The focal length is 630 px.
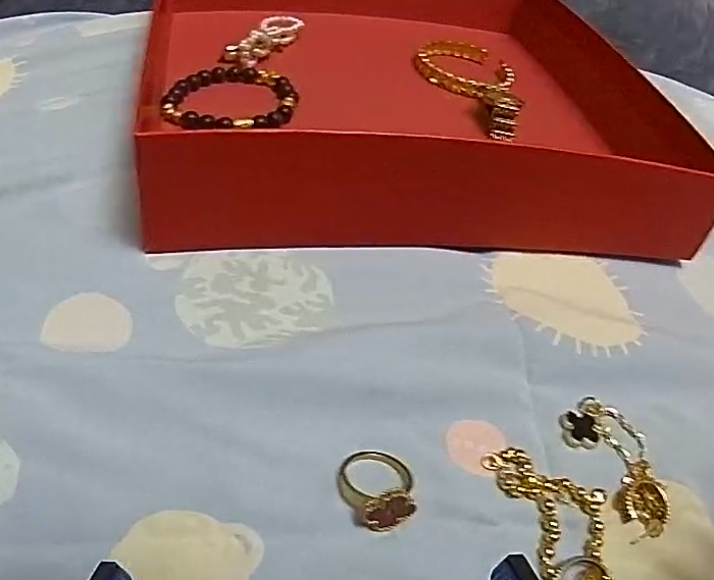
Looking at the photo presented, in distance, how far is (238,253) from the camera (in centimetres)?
21.7

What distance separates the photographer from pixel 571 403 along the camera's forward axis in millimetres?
198

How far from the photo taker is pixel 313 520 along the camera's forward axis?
0.502ft

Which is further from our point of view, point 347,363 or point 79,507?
point 347,363

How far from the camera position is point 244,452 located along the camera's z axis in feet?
0.536

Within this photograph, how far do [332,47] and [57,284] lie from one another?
22.8 cm

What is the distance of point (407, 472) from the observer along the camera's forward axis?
0.168 metres

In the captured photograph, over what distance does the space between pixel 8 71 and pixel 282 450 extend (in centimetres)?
26.5

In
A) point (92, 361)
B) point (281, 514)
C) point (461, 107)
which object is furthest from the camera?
point (461, 107)

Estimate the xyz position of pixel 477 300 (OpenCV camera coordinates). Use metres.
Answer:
(0.043, 0.003, 0.222)

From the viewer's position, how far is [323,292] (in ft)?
0.692

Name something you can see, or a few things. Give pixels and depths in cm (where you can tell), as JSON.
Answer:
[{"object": "red stone", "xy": [385, 515], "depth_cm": 15.8}, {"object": "red box", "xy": [414, 193], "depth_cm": 21.5}, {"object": "gold bracelet", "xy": [470, 81]}, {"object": "gold chain", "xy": [567, 534]}, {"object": "dark bead bracelet", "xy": [227, 98]}]

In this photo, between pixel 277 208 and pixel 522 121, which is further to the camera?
pixel 522 121

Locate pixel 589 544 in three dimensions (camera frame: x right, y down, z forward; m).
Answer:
(0.068, 0.070, 0.161)

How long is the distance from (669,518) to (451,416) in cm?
7.9

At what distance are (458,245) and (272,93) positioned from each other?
13.0 cm

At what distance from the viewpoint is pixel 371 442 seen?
0.568 ft

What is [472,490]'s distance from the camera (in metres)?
0.168
